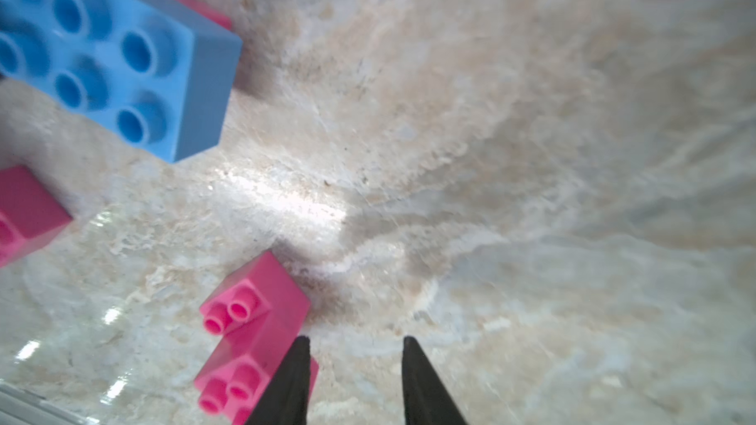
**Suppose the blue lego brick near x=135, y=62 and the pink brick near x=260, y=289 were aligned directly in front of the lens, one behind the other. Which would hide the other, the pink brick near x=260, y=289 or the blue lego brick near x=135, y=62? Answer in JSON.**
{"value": "the blue lego brick"}

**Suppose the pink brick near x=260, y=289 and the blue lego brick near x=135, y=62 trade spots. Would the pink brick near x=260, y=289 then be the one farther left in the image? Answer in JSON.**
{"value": "yes"}

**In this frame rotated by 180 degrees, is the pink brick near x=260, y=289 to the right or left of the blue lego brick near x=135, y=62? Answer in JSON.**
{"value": "left"}

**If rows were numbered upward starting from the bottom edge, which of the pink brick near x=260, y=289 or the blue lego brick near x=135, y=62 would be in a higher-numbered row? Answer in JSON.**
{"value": "the blue lego brick"}

